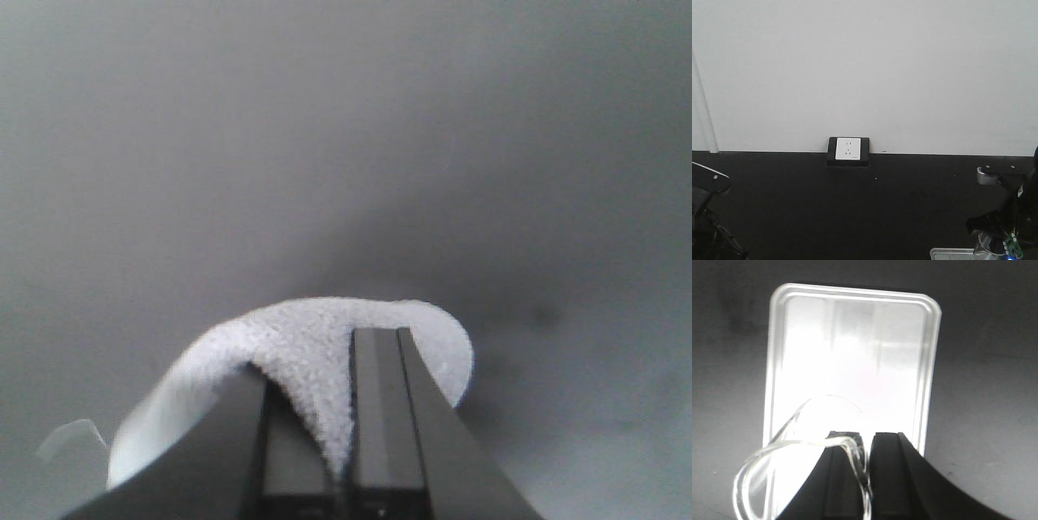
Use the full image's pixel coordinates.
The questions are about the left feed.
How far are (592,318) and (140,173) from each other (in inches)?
11.45

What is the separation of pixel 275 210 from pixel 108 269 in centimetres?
11.6

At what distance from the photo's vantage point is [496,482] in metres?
0.07

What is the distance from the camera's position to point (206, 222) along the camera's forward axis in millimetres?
340

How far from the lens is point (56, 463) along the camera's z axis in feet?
1.03

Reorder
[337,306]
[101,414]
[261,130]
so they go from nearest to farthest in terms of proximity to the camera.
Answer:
[337,306] → [101,414] → [261,130]

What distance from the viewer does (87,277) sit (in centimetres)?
34.6

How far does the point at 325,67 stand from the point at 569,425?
259 millimetres

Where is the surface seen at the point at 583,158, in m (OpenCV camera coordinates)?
(0.142, -0.045, 0.306)

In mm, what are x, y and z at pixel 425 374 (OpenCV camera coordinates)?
(18, 26, 104)

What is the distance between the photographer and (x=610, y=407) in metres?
0.27

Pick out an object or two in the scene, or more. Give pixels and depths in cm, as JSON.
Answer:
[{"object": "gray cloth", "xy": [307, 334], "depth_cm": 11.0}]

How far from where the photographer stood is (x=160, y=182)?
14.03 inches

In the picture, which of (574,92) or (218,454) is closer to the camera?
(218,454)

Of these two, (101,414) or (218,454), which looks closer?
(218,454)

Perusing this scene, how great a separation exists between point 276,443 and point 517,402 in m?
0.22

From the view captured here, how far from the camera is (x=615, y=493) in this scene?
0.840 ft

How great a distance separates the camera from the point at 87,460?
1.016ft
